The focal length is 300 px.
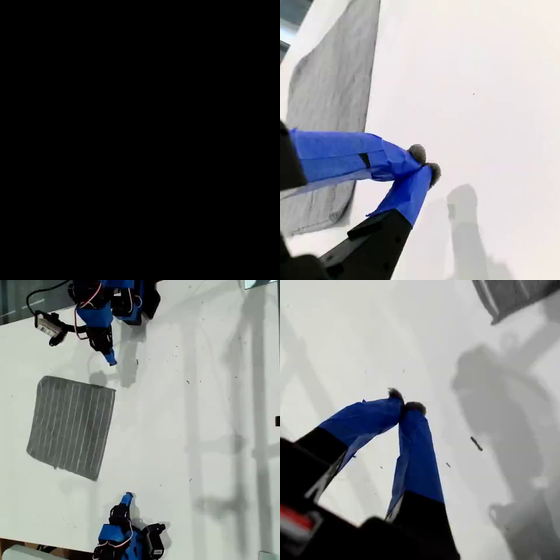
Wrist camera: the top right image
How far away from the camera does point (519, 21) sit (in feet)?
0.490

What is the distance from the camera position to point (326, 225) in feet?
0.874

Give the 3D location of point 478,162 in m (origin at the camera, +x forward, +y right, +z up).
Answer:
(0.147, 0.029, -0.011)

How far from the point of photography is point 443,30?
20.7cm

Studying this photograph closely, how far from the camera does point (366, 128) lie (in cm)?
26.4

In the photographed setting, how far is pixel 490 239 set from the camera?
0.130 metres

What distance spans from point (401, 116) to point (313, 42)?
38.7 centimetres

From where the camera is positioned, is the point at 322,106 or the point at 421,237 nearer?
the point at 421,237

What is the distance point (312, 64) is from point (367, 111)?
264mm

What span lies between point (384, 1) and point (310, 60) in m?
0.236

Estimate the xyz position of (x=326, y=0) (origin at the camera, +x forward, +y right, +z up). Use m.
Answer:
(0.547, -0.163, 0.244)

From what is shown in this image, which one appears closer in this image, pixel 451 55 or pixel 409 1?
pixel 451 55

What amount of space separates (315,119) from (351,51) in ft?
0.321

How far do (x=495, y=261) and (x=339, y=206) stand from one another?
16.3cm

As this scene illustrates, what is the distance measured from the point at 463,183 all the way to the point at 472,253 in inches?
1.31

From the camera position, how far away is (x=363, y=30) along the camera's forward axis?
1.125 feet

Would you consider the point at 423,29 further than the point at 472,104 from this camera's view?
Yes

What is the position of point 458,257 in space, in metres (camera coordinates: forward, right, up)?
(0.141, 0.018, -0.056)

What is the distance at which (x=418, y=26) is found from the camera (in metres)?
0.239

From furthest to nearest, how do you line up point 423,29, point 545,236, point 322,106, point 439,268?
point 322,106
point 423,29
point 439,268
point 545,236

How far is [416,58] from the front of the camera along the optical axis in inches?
8.96

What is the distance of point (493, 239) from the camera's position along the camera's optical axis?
0.128 m

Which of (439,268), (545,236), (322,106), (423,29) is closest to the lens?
(545,236)
